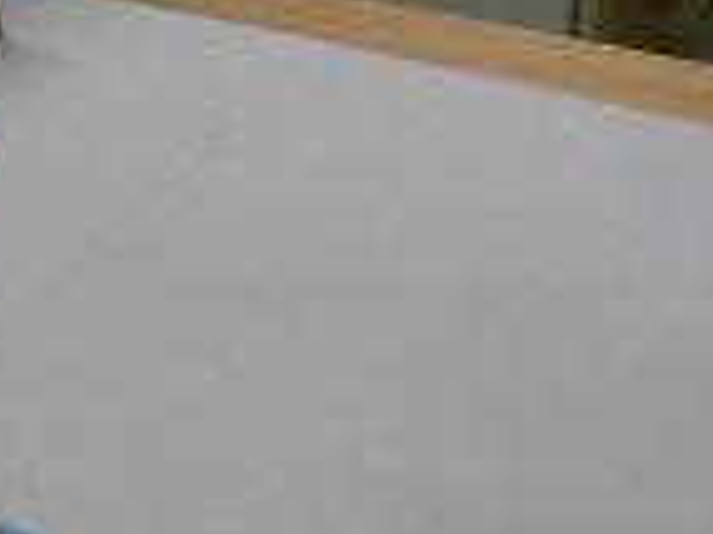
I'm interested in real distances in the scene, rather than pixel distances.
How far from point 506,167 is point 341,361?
5.01 inches

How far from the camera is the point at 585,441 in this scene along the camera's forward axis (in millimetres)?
302

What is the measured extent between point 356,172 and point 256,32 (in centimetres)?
14.9

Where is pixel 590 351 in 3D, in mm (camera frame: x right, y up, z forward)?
(70, -26, 333)

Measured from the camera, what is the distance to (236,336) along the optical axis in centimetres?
34.8

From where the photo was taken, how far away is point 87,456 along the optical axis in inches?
12.05

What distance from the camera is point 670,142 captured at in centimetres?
43.4

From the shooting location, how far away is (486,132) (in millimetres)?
448

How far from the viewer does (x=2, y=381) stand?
33.6cm

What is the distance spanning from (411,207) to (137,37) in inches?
8.48

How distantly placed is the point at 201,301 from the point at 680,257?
159 millimetres

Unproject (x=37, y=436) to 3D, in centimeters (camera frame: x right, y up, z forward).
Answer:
(-9.5, -5.0, 31.4)

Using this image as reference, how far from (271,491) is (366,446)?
0.030m

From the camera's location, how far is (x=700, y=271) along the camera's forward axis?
0.364 metres

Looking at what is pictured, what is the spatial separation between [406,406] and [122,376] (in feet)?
0.295

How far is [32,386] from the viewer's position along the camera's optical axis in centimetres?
33.2

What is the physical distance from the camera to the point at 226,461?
0.992ft

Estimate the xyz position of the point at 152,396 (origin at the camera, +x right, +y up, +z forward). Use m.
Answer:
(-0.063, -0.040, 0.327)
